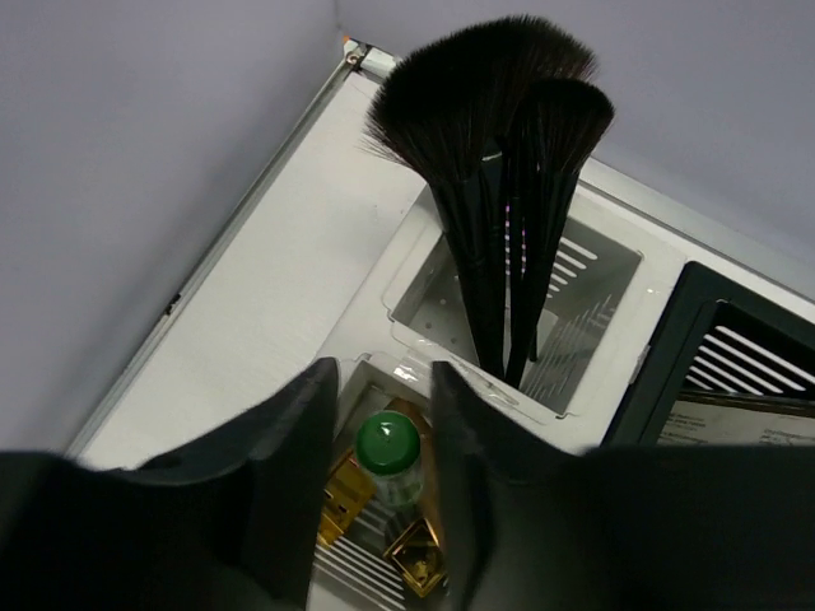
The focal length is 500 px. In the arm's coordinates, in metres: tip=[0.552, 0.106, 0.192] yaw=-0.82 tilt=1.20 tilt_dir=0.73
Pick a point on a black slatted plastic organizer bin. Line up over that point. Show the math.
Black slatted plastic organizer bin: at (722, 337)
Going straight down, the gripper lands at: (380, 395)
Gap right in the image ≈ 0.145 m
Gap up in the image ≈ 0.026 m
Image right, in the arm's axes = (cos(yaw), sin(yaw)) = (cos(-0.82), sin(-0.82)) = (0.682, -0.731)
Image up, in the arm's axes = (-sin(yaw), cos(yaw)) = (0.731, 0.682)
Move = gap right · image right + gap up · image up = 0.145 · (0.682, -0.731) + 0.026 · (0.731, 0.682) = (0.118, -0.088) m
Target = tip + move = (0.552, 0.106) + (0.118, -0.088) = (0.670, 0.018) m
Length of the move = √(0.118² + (-0.088)²) = 0.147 m
Lined up before the move (within 0.02 m)? 0.147 ≥ 0.02, so no
